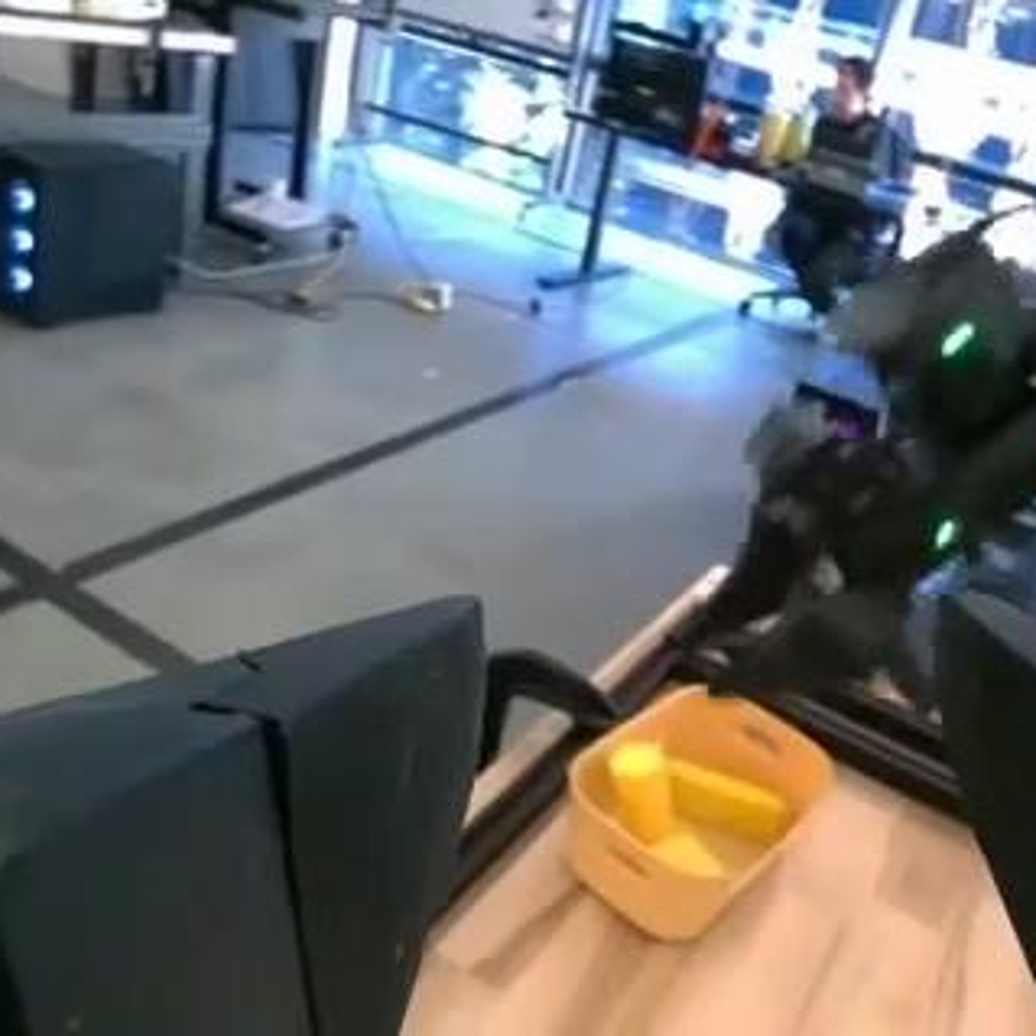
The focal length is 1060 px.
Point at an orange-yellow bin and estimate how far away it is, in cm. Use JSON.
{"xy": [716, 732], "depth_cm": 65.8}
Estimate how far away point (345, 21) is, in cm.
426.9
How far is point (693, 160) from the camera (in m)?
4.708
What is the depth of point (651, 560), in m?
2.734
